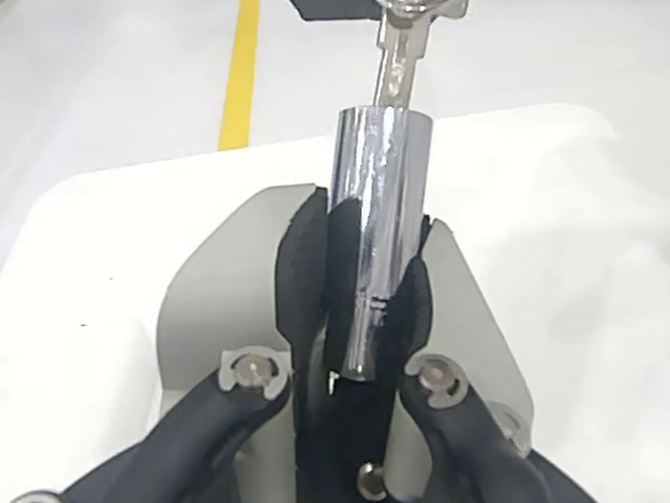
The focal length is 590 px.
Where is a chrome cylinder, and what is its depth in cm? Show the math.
Location: (382, 145)
Endpoints: (358, 379), (387, 107)
Apparent span = sqrt((387 - 358)**2 + (379 - 107)**2) = 274 px
Physical span ~ 5.4 cm
Distance = focal length * physical span / apparent span = 590 * 5.4 / 274 = 11.6 cm
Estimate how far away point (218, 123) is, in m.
1.980
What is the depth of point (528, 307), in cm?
43.1
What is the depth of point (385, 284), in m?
0.115
